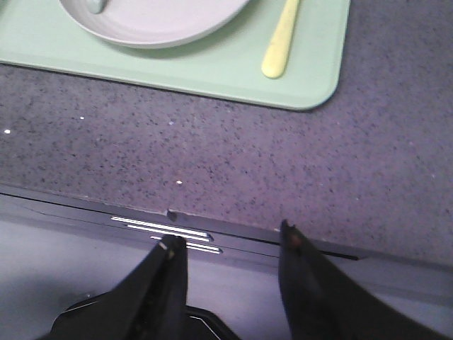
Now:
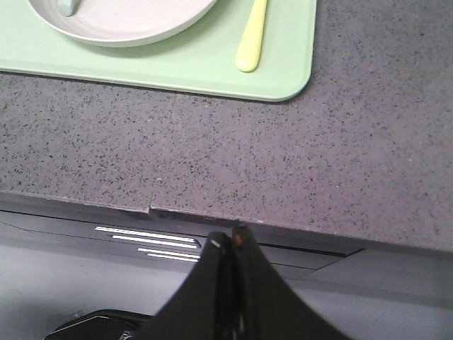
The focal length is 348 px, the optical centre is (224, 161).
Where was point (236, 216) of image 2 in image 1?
[253, 223]
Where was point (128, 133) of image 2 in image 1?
[150, 135]
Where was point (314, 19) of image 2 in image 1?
[343, 25]
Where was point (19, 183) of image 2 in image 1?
[42, 180]
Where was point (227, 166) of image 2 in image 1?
[246, 172]
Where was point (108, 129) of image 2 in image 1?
[131, 131]
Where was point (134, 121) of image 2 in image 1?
[156, 123]
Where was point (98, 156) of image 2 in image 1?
[119, 157]
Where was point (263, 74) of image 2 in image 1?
[289, 81]
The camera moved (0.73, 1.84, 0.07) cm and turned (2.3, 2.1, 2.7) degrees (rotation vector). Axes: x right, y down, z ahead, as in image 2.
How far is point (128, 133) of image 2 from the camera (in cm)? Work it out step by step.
Same point in image 1: (150, 135)
Lens distortion: small
Without the rotation = (150, 135) rotated by (-2.3, -2.1, -2.7) degrees = (136, 153)
Parallax in y = 153 - 133 = 20 px
Pixels from centre = 153 - 161 = -8 px
Depth = (focal length * move down - pixels from centre * move ahead) / parallax = (348 * 1.84 - (-8) * 0.07) / 20 = (640.32 - (-0.56)) / 20 = 640.88 / 20 = 32.0 cm
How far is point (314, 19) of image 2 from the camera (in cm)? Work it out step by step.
Same point in image 1: (343, 25)
Lens distortion: small
Without the rotation = (343, 25) rotated by (-2.3, -2.1, -2.7) degrees = (321, 37)
Parallax in y = 37 - 19 = 18 px
Pixels from centre = 37 - 161 = -124 px
Depth = (focal length * move down - pixels from centre * move ahead) / parallax = (348 * 1.84 - (-124) * 0.07) / 18 = (640.32 - (-8.68)) / 18 = 649 / 18 = 36.1 cm
